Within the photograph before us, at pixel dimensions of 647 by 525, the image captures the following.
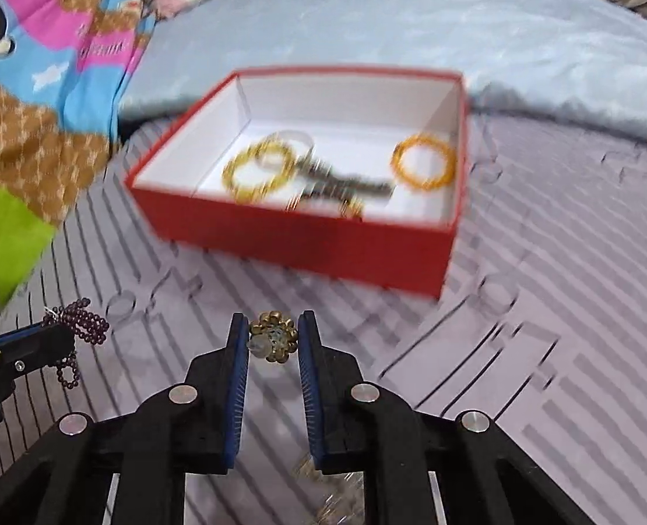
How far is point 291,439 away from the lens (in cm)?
18.0

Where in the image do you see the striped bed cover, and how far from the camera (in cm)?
(564,369), 17.4 cm

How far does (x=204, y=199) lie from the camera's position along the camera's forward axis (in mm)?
206

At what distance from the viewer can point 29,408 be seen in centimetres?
19.1

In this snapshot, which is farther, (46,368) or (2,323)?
(2,323)

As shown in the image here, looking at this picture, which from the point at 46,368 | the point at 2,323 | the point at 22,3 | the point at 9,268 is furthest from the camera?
the point at 22,3

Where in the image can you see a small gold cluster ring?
(273, 340)

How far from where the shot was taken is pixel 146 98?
391mm

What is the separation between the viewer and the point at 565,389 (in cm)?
16.8

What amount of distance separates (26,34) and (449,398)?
726mm

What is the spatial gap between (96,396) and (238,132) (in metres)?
0.288

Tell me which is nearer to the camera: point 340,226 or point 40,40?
point 340,226

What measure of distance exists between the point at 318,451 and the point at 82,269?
29.4 centimetres

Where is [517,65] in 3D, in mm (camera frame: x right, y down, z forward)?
(231, -215, 324)

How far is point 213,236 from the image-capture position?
0.242 meters

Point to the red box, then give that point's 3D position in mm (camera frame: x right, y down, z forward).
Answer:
[302, 247], at (-13, -9, 214)

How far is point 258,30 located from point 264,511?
0.590 meters

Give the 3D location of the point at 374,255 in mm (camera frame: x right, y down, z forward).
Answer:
(28, -4, 199)

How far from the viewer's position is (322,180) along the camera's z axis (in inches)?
11.46

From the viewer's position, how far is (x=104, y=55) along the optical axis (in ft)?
1.456
